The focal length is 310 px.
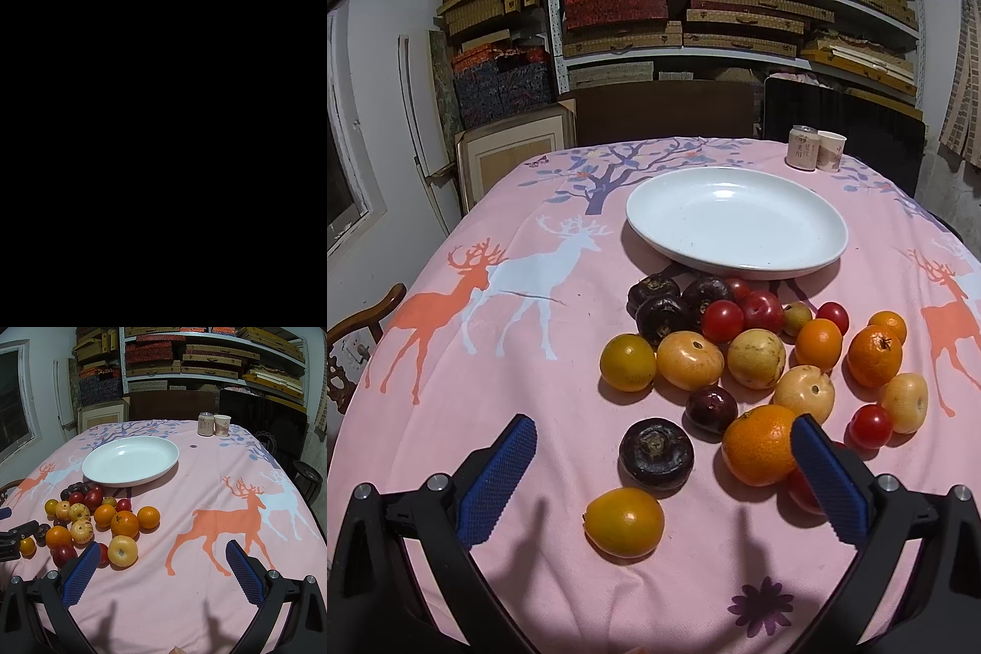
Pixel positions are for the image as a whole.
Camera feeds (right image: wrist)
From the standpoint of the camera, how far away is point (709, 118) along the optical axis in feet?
3.848

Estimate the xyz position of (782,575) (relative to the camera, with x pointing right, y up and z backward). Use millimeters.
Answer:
(67, -130, -112)

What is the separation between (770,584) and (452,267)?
0.425 meters

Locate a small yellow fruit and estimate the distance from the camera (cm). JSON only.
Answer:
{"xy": [624, 522], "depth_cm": 12.0}

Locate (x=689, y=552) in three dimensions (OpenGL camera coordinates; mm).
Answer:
(18, -119, -131)

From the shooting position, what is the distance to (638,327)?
0.744 ft

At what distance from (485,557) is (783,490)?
0.181 meters

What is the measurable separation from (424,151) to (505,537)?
164.5 cm

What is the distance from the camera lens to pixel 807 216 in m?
0.350

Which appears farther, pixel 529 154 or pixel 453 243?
pixel 529 154

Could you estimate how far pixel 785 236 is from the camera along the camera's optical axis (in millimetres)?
326

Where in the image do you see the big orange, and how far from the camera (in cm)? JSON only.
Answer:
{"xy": [760, 445], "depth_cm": 13.6}

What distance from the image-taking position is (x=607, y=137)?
1.233 meters

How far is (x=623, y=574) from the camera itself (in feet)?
0.398

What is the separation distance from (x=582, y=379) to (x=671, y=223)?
21.9cm

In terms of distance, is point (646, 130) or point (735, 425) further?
point (646, 130)

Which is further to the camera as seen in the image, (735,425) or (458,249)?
(458,249)

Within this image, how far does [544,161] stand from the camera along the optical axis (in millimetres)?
614

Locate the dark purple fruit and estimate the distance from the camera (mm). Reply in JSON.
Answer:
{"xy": [655, 455], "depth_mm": 156}

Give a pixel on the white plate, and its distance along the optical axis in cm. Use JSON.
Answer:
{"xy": [737, 222], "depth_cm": 35.0}

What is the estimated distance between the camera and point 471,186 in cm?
126.5

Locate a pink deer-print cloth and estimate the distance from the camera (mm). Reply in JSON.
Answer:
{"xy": [526, 282], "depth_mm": 294}
